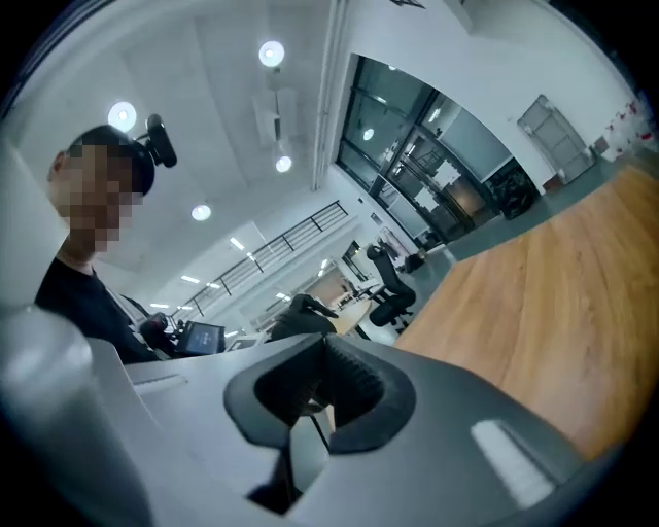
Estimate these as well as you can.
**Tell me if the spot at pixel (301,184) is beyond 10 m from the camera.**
No.

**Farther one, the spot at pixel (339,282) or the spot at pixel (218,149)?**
The spot at pixel (339,282).

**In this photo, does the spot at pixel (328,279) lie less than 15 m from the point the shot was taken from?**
Yes.

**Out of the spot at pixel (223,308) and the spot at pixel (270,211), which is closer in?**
The spot at pixel (223,308).

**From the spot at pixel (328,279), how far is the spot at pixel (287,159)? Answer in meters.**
4.81 m.

